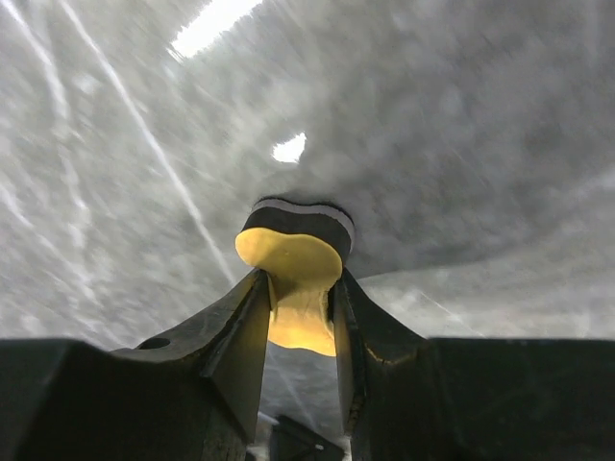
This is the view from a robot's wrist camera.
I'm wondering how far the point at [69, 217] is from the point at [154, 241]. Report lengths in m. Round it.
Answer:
The vector from the point at [154, 241] to the point at [69, 217] has a length of 0.04 meters.
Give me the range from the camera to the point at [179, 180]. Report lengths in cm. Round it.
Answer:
The point at [179, 180] appears at a camera distance of 14 centimeters.
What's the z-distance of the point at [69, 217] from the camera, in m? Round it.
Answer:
From the lens, the point at [69, 217] is about 0.18 meters away.
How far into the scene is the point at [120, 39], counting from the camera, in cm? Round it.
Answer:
The z-distance from the camera to the point at [120, 39] is 11 centimeters.
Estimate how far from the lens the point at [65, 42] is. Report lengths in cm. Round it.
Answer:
The distance from the camera to the point at [65, 42] is 11 centimeters.
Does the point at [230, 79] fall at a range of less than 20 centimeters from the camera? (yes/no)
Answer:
yes
